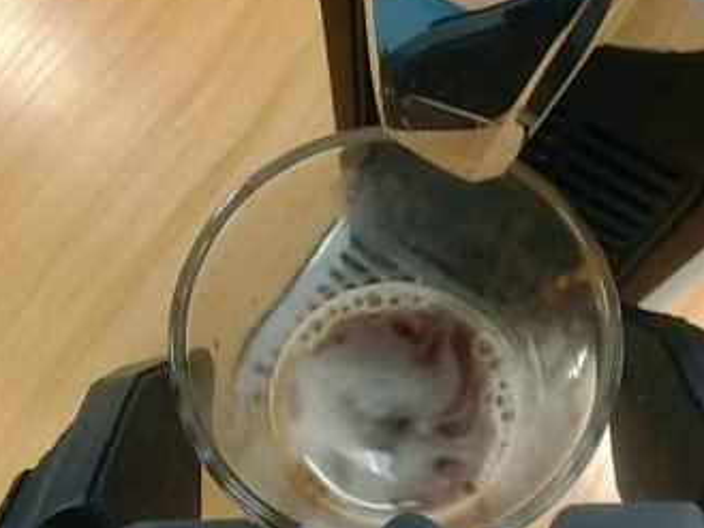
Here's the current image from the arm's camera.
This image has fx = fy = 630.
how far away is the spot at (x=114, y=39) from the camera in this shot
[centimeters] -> 26.0 cm
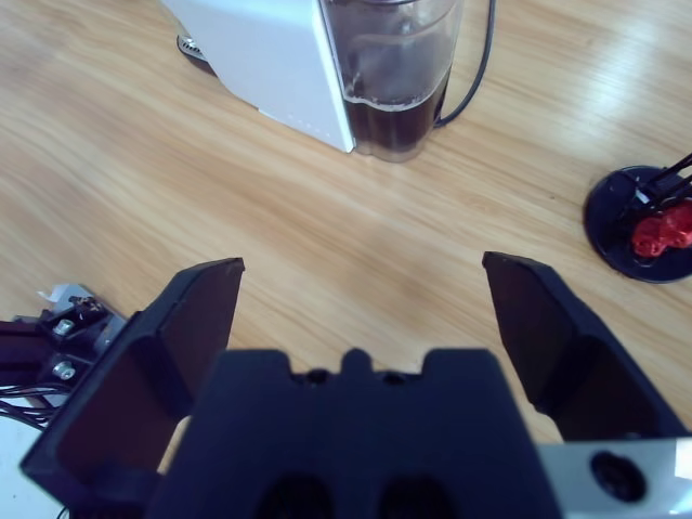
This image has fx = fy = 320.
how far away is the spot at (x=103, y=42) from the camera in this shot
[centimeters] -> 45.4 cm
